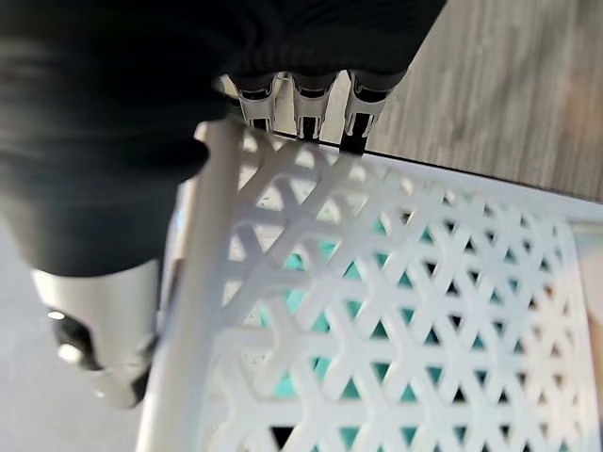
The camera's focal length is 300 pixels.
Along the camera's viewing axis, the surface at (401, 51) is 0.083 meters out.
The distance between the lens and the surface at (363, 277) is 0.117 meters.
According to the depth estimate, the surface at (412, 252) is 0.126 meters from the camera.
